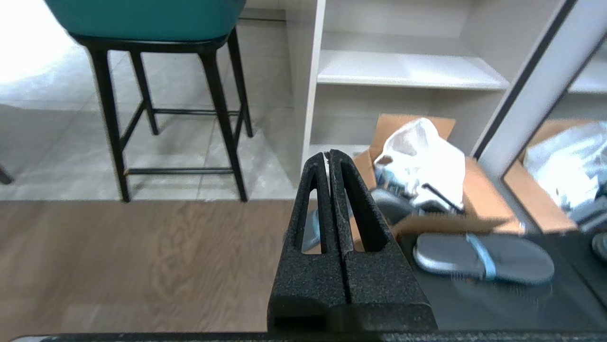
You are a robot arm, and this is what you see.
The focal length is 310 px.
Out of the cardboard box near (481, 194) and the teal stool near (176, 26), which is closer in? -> Looking at the cardboard box near (481, 194) and the teal stool near (176, 26), what sits nearer the lens is the teal stool.
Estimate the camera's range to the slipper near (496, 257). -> The distance between the lens and the slipper near (496, 257) is 62.1 centimeters.
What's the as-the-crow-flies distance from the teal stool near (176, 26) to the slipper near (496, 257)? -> Measured point to point, the teal stool near (176, 26) and the slipper near (496, 257) are 81.6 centimeters apart.
